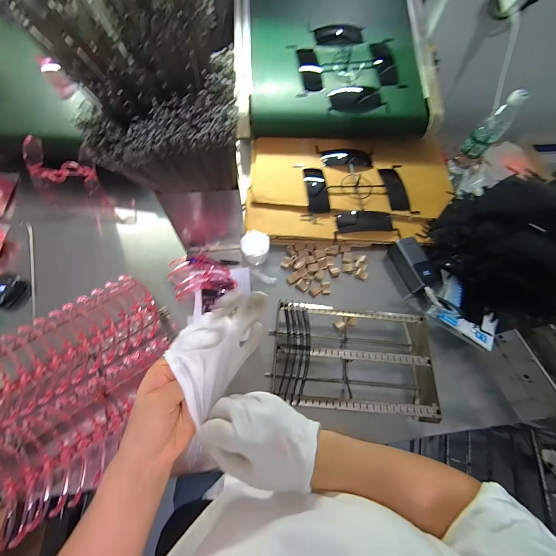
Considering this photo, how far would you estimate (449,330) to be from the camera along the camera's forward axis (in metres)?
0.588

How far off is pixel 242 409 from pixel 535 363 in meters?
0.607

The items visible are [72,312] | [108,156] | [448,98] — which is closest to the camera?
[108,156]

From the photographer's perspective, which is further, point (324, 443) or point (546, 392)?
point (546, 392)

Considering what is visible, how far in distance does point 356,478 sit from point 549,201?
2.204ft

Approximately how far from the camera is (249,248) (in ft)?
1.925

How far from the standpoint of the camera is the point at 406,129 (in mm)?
775

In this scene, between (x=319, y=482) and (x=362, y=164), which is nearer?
(x=319, y=482)

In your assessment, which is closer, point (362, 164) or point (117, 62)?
point (117, 62)

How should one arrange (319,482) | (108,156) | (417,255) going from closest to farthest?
(319,482) < (108,156) < (417,255)

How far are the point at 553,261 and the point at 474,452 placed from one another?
107.2 cm

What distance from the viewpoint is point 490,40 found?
83.6 centimetres

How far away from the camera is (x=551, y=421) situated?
51.7 centimetres

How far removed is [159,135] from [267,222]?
339 mm

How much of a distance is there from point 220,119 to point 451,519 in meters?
0.558

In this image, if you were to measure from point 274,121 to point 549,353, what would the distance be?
2.777ft

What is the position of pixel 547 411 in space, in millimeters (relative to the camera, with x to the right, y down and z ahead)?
(550, 271, 520)

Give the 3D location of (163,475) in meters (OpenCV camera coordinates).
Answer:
(-0.118, 0.204, 0.263)

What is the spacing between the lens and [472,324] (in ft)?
1.923

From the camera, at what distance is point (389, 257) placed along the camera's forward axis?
26.39 inches

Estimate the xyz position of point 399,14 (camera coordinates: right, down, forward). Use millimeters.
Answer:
(387, -840, 813)

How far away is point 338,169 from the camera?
712 millimetres

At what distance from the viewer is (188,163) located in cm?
40.0
